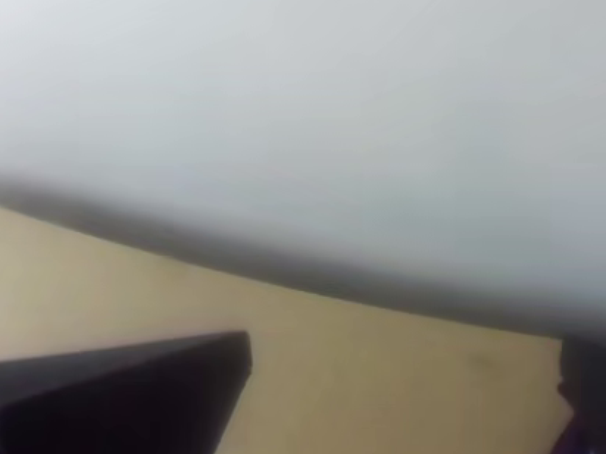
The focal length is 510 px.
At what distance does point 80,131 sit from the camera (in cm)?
62.0

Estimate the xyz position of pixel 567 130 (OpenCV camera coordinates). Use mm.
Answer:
(237, -90, 408)

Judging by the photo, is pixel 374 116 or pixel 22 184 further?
pixel 22 184

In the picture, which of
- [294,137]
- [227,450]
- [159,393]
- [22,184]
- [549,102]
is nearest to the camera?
[159,393]

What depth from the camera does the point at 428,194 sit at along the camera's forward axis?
501mm

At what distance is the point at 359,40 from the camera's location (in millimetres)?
430

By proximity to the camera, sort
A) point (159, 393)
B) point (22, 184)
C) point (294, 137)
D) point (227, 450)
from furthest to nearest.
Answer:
point (22, 184) → point (294, 137) → point (227, 450) → point (159, 393)

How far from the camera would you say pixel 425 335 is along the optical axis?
0.425m

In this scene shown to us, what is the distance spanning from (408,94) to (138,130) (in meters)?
0.325

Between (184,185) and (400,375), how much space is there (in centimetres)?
35.2

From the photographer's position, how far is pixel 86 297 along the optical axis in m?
0.465

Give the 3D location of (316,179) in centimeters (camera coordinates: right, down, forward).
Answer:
(1.4, -5.0, 53.8)

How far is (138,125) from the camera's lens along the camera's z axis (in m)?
0.579

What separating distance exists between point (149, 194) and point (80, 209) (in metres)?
0.161

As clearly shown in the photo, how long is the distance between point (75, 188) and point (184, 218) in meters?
0.195

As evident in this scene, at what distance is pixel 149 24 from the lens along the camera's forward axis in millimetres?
494

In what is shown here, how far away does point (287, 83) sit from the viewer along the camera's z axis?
48.1cm

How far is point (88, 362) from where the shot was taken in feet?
0.235

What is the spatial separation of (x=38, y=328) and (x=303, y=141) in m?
0.327

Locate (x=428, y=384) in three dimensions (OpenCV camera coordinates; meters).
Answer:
(0.098, 0.128, 0.386)

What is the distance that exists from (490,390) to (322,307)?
0.541 feet

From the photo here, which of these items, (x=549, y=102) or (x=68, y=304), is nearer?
(x=549, y=102)

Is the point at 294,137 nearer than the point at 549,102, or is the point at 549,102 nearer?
the point at 549,102
